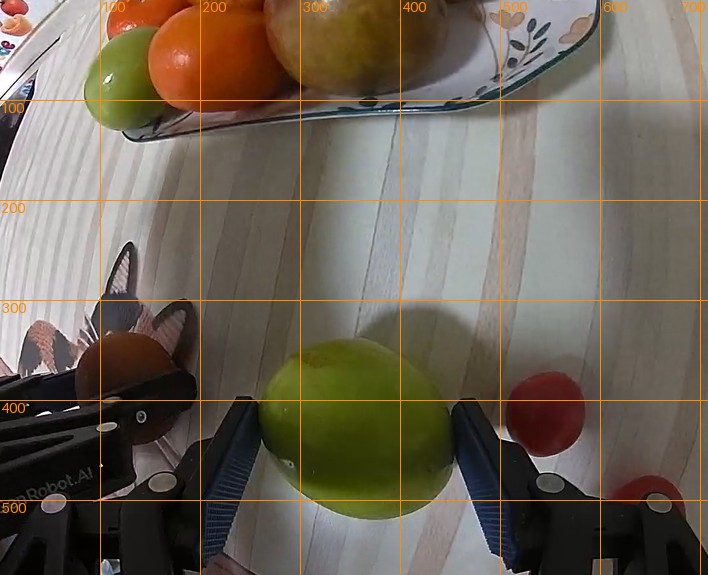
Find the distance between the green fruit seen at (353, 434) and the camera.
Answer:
About 9.5 centimetres
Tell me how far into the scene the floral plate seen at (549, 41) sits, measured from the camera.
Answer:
About 11.3 centimetres
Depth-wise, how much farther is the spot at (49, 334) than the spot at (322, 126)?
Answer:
About 8.6 centimetres
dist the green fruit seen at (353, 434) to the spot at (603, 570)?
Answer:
About 11.8 centimetres
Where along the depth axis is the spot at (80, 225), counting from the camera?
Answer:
About 24.6 centimetres
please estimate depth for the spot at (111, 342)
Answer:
About 15.1 centimetres
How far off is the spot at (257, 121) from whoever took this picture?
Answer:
About 15.3 centimetres
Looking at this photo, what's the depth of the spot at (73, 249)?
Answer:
About 24.7 centimetres
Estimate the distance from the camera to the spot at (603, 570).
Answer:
About 9.9 centimetres
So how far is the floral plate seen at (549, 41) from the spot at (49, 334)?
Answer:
About 37.5 centimetres
